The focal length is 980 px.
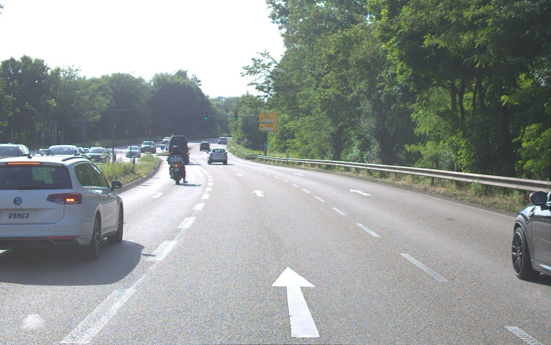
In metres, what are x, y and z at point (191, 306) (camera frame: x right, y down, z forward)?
(-0.82, 1.35, 9.78)

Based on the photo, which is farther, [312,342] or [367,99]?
[367,99]

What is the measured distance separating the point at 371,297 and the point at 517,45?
72.6 ft

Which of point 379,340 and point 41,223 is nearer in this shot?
point 379,340

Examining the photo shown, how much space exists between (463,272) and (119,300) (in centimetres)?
456

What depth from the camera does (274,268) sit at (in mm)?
12906

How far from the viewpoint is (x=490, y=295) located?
1045cm

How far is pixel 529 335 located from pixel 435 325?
86 centimetres

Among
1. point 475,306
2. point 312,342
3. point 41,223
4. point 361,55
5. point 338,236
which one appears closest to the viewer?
point 312,342

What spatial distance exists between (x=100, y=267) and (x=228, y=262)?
5.75 ft

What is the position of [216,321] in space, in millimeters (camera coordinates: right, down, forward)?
(-519, 1371, 8902)

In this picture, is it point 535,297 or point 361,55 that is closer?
point 535,297

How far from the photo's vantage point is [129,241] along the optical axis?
16644mm

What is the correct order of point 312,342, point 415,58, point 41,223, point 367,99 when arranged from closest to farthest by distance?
point 312,342 → point 41,223 → point 415,58 → point 367,99

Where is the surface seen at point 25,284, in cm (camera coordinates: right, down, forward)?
(-289, 133, 1146)

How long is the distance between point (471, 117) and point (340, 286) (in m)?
35.3

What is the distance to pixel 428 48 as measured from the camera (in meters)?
36.6

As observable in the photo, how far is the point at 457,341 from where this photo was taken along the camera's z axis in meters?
7.97

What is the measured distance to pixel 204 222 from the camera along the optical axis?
21.0 m

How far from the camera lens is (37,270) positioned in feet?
41.3

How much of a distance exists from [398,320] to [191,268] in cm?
449

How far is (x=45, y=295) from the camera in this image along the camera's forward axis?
10607 millimetres

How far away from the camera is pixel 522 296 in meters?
10.5
